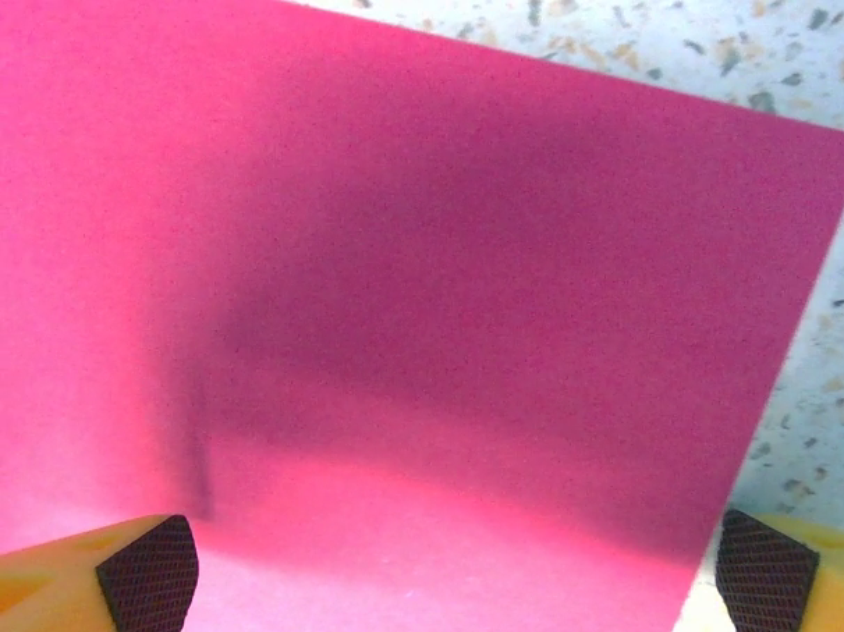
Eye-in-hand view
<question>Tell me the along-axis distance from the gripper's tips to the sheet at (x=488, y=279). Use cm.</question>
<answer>1.5 centimeters</answer>
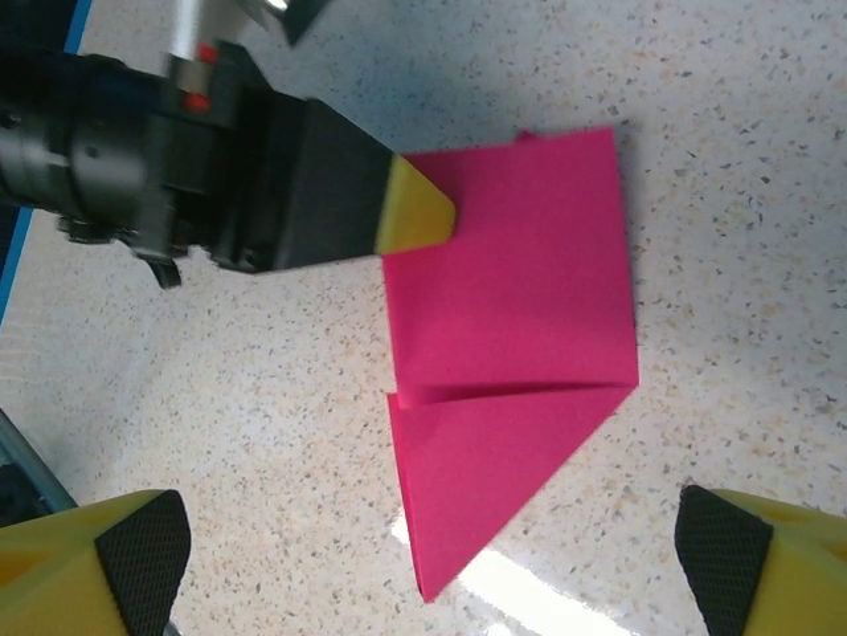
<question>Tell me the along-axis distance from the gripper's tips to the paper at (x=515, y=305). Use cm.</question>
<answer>12.2 centimeters</answer>
